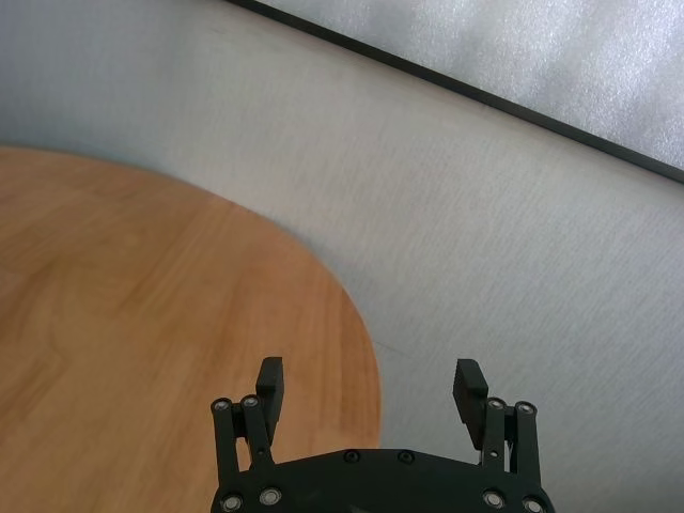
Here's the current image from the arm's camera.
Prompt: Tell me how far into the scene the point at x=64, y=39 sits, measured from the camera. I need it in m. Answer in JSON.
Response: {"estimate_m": 0.563}

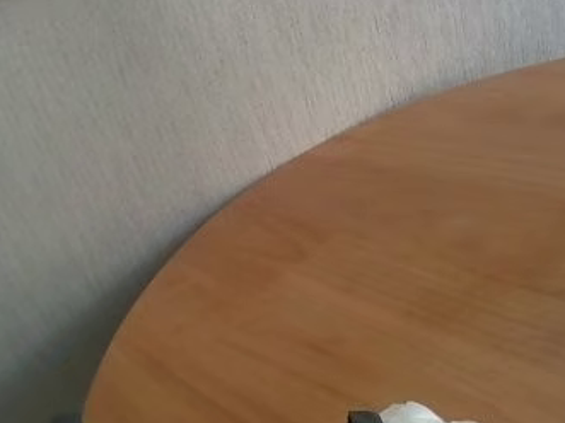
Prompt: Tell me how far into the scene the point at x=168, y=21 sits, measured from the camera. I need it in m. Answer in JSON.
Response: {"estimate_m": 0.486}

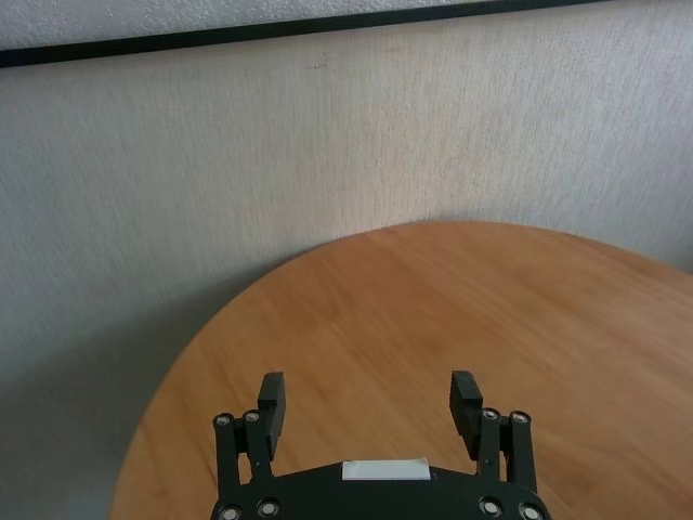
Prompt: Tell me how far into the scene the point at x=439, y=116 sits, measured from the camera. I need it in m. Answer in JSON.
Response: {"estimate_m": 0.481}

